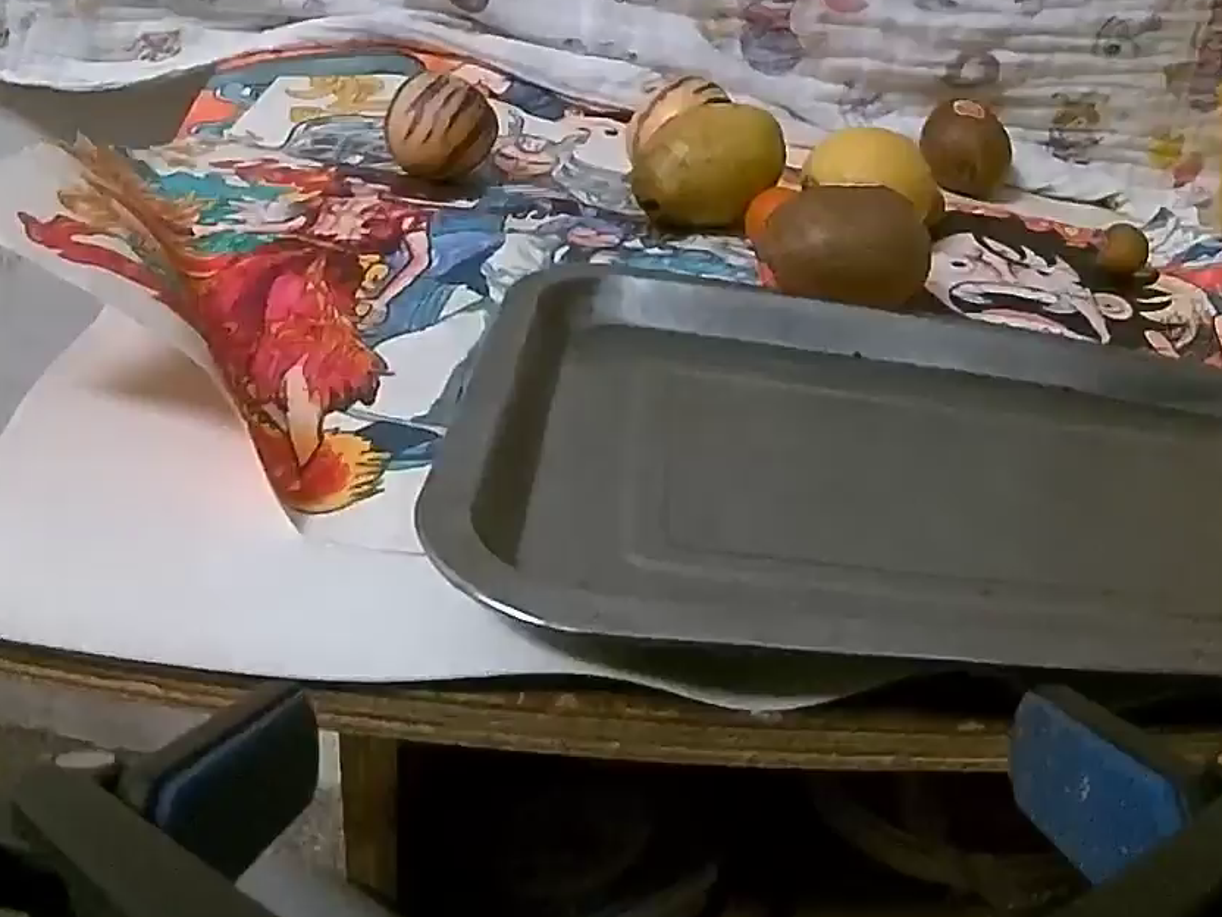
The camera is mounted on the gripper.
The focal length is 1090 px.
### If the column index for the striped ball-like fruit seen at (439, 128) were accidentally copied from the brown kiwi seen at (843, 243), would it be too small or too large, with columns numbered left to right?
too large

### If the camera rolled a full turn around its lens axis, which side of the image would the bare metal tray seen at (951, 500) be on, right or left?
right

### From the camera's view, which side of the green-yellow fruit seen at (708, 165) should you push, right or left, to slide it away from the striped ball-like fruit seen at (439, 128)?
left

